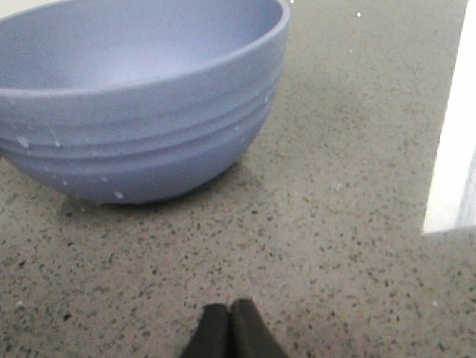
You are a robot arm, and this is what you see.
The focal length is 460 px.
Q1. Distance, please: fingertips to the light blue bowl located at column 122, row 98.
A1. 84 mm.

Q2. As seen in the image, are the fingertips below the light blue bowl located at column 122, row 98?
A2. Yes.

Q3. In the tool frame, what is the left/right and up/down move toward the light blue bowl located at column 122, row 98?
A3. Left: 36 mm, then up: 52 mm.

